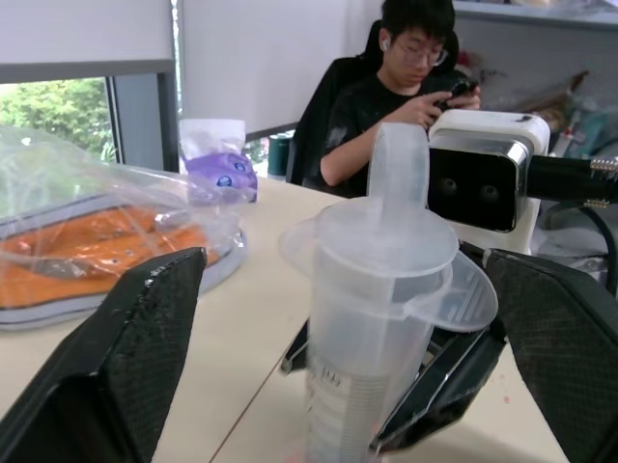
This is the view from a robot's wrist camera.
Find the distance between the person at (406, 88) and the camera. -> 103.6 centimeters
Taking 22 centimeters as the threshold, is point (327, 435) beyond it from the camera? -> No
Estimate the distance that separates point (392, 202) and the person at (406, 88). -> 104.5 centimeters
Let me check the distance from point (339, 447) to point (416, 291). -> 7.1 centimeters
